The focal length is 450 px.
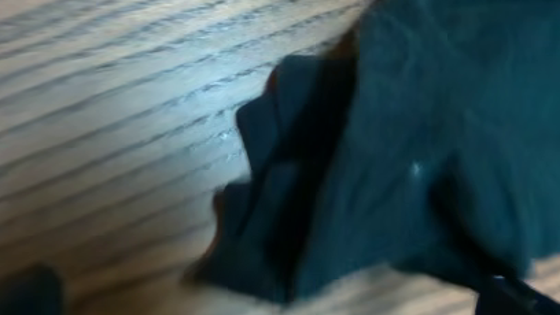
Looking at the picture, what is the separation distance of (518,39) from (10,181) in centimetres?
15.7

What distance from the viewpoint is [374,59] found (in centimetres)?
13.0

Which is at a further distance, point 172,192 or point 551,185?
point 551,185

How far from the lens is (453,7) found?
0.470ft

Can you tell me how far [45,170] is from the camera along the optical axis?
10.9cm

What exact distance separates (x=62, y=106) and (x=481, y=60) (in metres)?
0.13

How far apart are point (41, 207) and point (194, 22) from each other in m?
0.06

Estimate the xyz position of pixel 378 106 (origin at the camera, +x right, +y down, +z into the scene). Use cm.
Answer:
(2.8, -1.5, 12.8)

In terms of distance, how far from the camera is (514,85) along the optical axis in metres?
0.15

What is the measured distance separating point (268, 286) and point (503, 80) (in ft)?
0.33

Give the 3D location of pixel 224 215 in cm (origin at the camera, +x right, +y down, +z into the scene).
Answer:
(-1.5, 1.5, 12.0)

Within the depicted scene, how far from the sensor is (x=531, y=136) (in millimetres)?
149

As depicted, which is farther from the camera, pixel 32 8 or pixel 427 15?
pixel 427 15

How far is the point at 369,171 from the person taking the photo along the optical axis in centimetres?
12.6

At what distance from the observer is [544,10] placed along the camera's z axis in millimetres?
151

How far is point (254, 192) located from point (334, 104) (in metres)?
0.03

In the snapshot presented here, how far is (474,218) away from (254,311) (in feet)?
0.22

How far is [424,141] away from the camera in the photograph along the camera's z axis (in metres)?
0.13

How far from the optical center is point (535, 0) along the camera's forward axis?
152 mm

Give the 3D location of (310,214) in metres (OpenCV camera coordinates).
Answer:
(0.009, 0.016, 0.126)

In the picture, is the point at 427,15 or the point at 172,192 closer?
the point at 172,192
